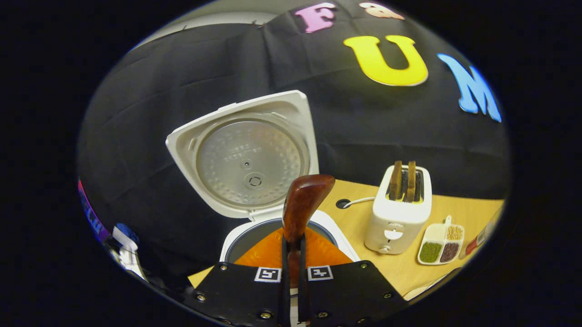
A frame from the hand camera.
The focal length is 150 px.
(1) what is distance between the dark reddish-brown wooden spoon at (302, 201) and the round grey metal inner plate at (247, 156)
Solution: 168 mm.
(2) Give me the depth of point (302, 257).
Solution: 82 mm.
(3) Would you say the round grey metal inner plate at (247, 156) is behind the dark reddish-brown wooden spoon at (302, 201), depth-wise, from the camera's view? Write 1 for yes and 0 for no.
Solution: 1
